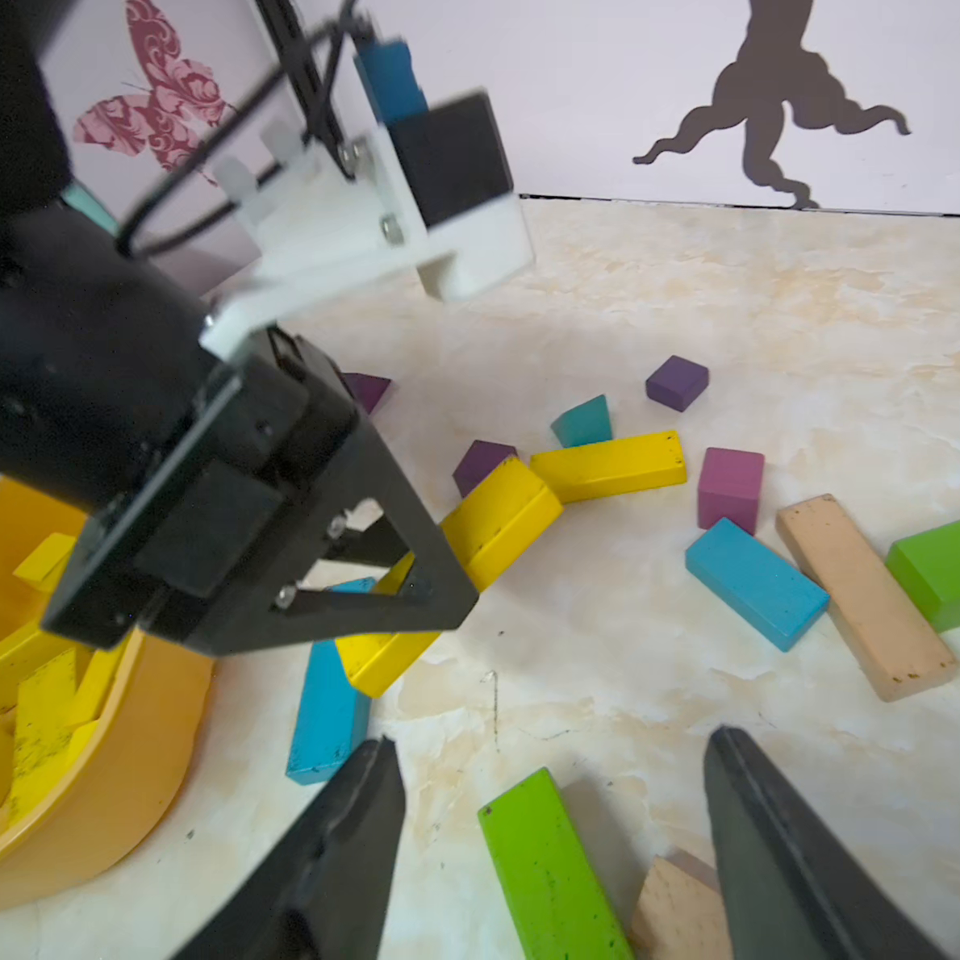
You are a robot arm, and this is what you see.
How far ahead along the tool axis is the green block at (544, 871) from the TCP in centimeters? Return JSON.
Answer: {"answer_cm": 4.2}
Looking at the gripper, is the orange-yellow tray at (75, 823) off to its left or its right? Return JSON.
Answer: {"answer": "left"}
Can you confirm the jaws are lined up with the green block at (544, 871) to within 5 cm? Return JSON.
Answer: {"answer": false}
how much further does the gripper need to advance to be level with the orange-yellow tray at (75, 823)
(in centimeters) Return JSON.
Answer: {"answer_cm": 6.1}
